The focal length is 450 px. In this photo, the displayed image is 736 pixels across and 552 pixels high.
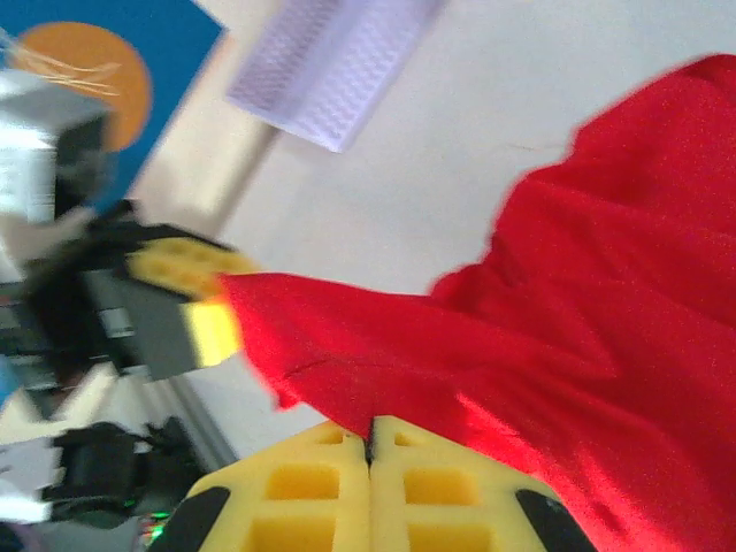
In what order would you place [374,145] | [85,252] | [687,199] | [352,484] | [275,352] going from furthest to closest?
[374,145]
[687,199]
[85,252]
[275,352]
[352,484]

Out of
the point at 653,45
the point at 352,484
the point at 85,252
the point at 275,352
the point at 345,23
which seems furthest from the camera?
the point at 345,23

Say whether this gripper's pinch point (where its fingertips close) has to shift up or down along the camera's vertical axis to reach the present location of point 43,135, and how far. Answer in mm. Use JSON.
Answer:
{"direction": "up", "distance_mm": 82}

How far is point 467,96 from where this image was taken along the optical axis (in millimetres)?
477

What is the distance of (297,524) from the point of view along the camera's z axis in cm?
5.9

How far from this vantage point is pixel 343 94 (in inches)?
21.34

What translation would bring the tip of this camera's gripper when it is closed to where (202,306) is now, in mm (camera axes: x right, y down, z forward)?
(-68, -21, 90)

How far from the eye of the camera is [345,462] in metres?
0.071

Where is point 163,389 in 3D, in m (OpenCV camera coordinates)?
(-0.286, 0.160, 0.636)

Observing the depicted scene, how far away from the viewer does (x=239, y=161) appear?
0.754 m

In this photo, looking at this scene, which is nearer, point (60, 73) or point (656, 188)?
point (656, 188)

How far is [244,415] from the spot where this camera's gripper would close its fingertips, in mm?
454

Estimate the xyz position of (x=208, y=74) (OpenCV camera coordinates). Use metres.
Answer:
(-0.238, -0.306, 0.679)

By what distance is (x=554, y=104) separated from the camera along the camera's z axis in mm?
402

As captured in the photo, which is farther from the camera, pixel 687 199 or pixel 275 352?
pixel 687 199

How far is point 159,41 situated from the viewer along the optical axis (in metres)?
0.625

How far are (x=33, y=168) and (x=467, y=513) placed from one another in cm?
17.7

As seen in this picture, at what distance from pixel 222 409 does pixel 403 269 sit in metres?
0.282

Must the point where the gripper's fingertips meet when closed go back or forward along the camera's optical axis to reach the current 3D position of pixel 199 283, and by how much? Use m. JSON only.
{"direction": "forward", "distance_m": 0.102}

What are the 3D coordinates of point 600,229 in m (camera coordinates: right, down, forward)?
(0.133, -0.026, 0.254)

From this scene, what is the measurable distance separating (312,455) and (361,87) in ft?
1.789

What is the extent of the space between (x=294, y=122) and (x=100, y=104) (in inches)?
14.61

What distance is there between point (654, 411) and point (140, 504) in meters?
0.466

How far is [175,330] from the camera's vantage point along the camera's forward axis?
0.191 meters

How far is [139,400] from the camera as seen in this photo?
0.667m

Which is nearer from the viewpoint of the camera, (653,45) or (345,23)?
(653,45)

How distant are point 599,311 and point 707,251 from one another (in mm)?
58
